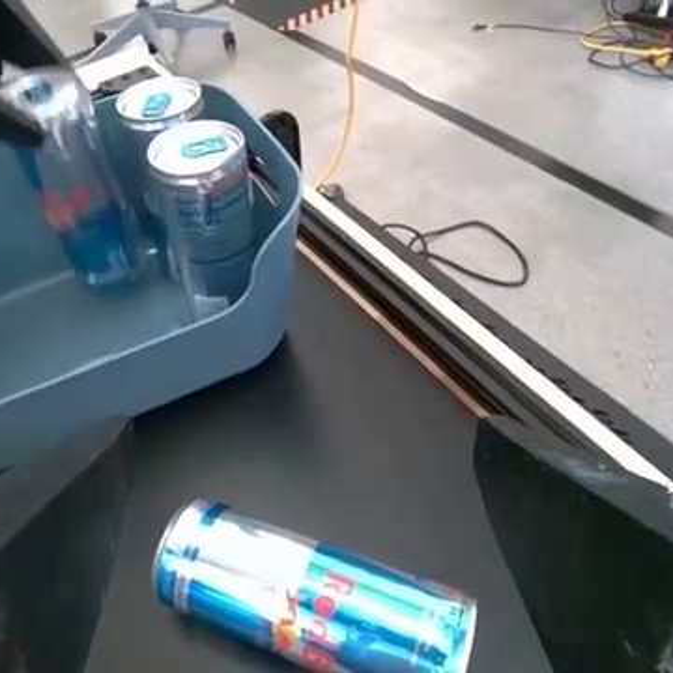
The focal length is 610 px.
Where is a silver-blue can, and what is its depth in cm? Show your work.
Pixel: (199, 150)
Endpoints: (164, 224), (253, 212)
Size in the image = sqrt((253 - 164)^2 + (224 - 212)^2) = 90 px
True size: about 5.1 cm
Distance = focal length * true size / size in the image = 610 * 5.1 / 90 = 34.6 cm
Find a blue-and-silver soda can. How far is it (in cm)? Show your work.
Pixel: (86, 212)
Endpoints: (32, 71), (114, 286)
Size in the image = sqrt((114 - 32)^2 + (286 - 71)^2) = 230 px
True size: about 14.8 cm
Distance = focal length * true size / size in the image = 610 * 14.8 / 230 = 39.3 cm
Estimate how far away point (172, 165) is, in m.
0.320
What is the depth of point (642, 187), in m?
1.718
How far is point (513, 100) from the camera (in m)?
2.095
